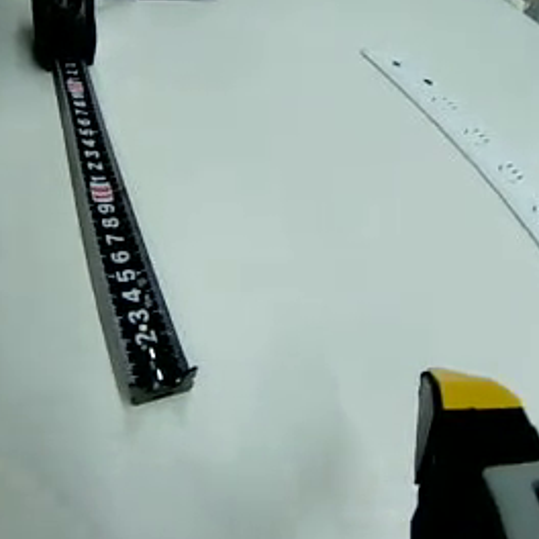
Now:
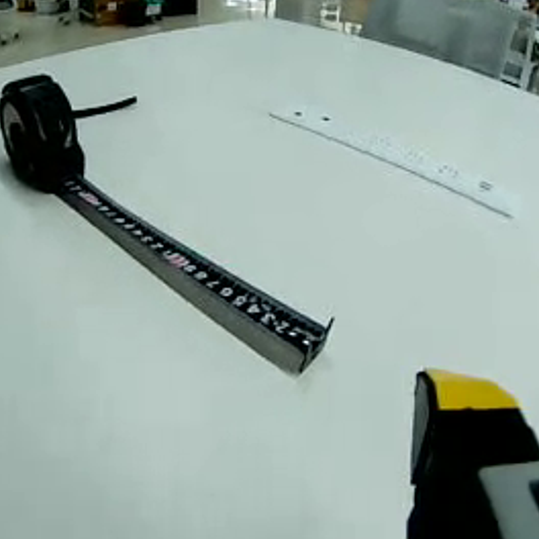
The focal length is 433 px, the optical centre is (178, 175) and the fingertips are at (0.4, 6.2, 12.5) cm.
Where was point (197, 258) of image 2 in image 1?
[123, 198]
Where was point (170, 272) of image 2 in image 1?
[85, 206]
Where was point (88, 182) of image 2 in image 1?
[88, 70]
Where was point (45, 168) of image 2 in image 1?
[52, 43]
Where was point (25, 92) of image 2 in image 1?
out of view
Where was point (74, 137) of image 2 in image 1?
[90, 15]
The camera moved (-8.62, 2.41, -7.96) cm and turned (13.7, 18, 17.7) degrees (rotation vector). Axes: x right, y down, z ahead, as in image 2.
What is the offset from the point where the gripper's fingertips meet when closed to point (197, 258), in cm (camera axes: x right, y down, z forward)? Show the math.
In image 1: (123, 198)
Lens distortion: small
With the camera's turn undone = (123, 198) rotated by (-13.7, -18, -17.7) degrees = (-2, 353)
Shift in x = -2 − 197 = -199 px
Pixels from centre = -2 − 178 = -180 px
Depth = (focal length × move right − pixels from centre × move ahead) / shift = (433 × (-8.62) − (-180) × (-7.96)) / (-199) = (-3732.46 − 1432.8) / (-199) = -5165.26 / (-199) = 26.0 cm
Right of the camera = (x − centre x) × depth / focal length = (197 − 178) × 26.0 / 433 = 1.1 cm
Down from the camera = (y − centre y) × depth / focal length = (258 − 175) × 26.0 / 433 = 5.0 cm
From the fingertips = (right, down, depth) − fingertips = (1.1, 5.0, 26.0) − (0.4, 6.2, 12.5) = (0.7, -1.2, 13.5) cm
Would the fingertips close on that exact spot? no
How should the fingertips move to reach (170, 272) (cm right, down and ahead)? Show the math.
In image 1: (85, 206)
Lens distortion: small
With the camera's turn undone = (85, 206) rotated by (-13.7, -18, -17.7) degrees = (-47, 381)
Shift in x = -47 − 170 = -217 px
Pixels from centre = -47 − 178 = -225 px
Depth = (focal length × move right − pixels from centre × move ahead) / shift = (433 × (-8.62) − (-225) × (-7.96)) / (-217) = (-3732.46 − 1791) / (-217) = -5523.46 / (-217) = 25.5 cm
Right of the camera = (x − centre x) × depth / focal length = (170 − 178) × 25.5 / 433 = -0.5 cm
Down from the camera = (y − centre y) × depth / focal length = (272 − 175) × 25.5 / 433 = 5.7 cm
From the fingertips = (right, down, depth) − fingertips = (-0.5, 5.7, 25.5) − (0.4, 6.2, 12.5) = (-0.9, -0.5, 13.0) cm
Would the fingertips close on that exact spot? no
